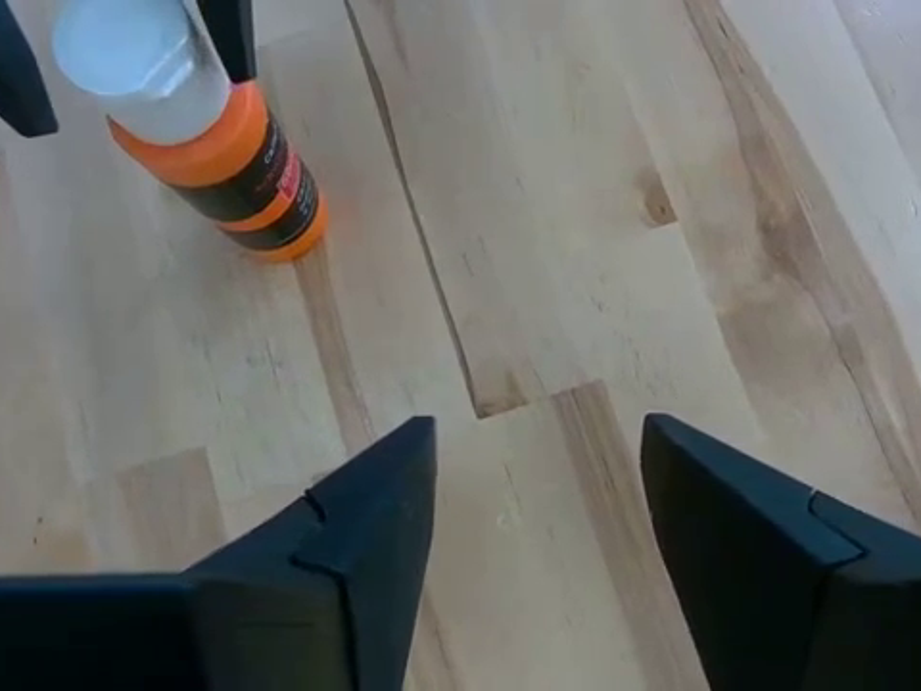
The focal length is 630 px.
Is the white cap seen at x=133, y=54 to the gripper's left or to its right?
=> left
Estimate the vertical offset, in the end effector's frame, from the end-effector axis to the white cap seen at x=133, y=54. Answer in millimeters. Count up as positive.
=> 65
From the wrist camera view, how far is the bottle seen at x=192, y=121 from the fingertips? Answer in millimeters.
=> 105
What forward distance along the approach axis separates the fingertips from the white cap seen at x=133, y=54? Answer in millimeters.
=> 36
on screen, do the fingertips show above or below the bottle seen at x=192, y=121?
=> below
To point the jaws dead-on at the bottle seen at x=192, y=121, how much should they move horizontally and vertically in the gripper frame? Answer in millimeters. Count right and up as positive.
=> [-76, 53]
